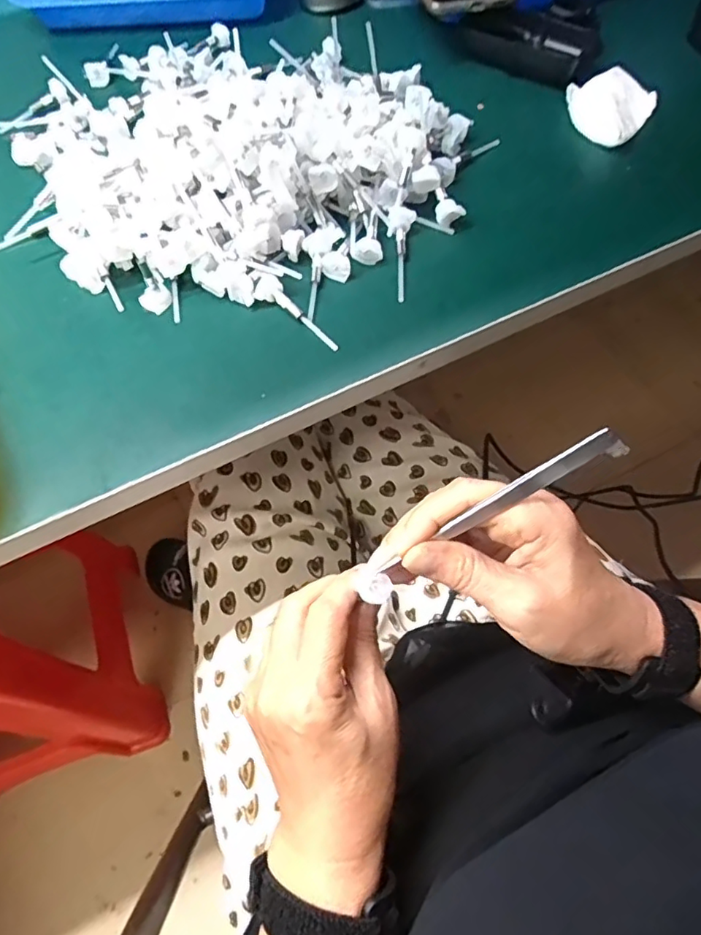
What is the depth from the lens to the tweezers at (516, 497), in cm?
25.5
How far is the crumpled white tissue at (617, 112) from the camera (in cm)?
42.5
